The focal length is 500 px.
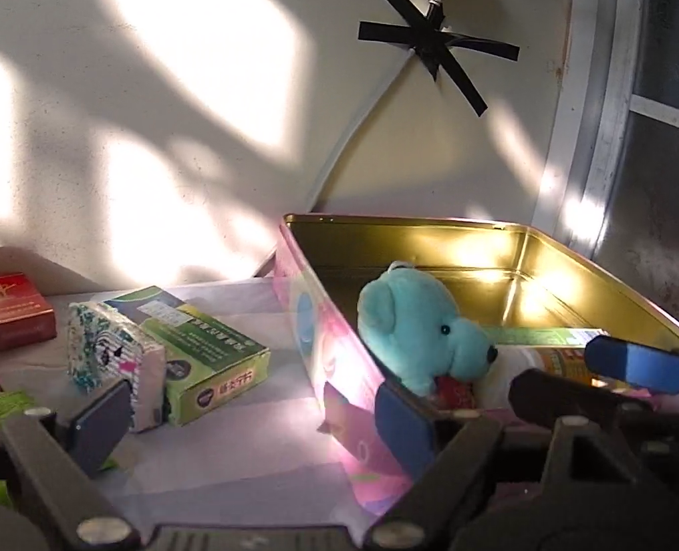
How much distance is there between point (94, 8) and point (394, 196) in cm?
35.7

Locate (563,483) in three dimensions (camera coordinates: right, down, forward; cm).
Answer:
(3.8, 3.4, 7.2)

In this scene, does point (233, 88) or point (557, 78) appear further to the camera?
point (557, 78)

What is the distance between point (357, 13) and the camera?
42.7 centimetres

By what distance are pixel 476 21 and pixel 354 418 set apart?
0.458 meters

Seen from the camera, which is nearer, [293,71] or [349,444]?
[349,444]

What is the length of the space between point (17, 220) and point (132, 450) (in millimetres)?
239

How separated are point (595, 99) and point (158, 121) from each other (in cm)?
56.2

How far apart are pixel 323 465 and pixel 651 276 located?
0.543 meters

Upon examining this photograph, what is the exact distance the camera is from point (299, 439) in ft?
0.937

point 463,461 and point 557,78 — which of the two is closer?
point 463,461

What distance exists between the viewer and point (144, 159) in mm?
392

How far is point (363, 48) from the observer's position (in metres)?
0.448

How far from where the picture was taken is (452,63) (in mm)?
502

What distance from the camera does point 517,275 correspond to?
1.893 feet

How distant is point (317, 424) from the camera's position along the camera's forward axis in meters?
0.302

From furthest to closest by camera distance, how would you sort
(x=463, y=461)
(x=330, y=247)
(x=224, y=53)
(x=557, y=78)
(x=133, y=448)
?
(x=557, y=78) > (x=330, y=247) > (x=224, y=53) > (x=133, y=448) > (x=463, y=461)

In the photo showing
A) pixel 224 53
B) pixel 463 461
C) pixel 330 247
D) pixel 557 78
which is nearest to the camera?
pixel 463 461

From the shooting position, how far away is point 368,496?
0.240 metres

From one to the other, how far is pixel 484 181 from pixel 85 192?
46.3cm

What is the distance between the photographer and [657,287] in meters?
0.572

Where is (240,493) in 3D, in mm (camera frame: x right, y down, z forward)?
(-48, 114, 239)

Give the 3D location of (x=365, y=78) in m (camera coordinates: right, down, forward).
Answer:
(0.031, -0.191, 0.463)
